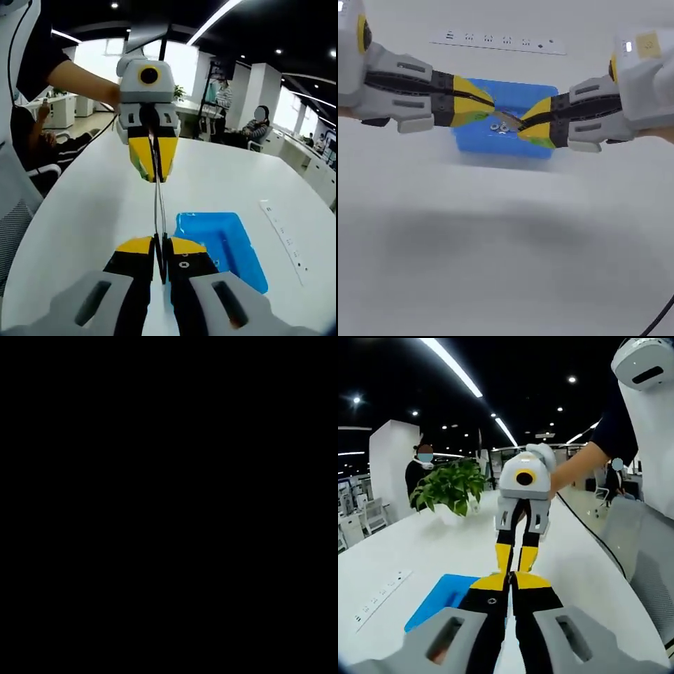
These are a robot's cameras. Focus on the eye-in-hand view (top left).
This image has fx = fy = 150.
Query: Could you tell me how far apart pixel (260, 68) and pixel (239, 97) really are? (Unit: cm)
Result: 132.0 cm
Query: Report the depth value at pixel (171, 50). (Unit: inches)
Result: 128.3 in
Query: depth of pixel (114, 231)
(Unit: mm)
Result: 236 mm
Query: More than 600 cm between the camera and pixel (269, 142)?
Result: No
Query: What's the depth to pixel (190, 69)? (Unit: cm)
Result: 361.5 cm
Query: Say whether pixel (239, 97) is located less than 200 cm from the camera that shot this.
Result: No
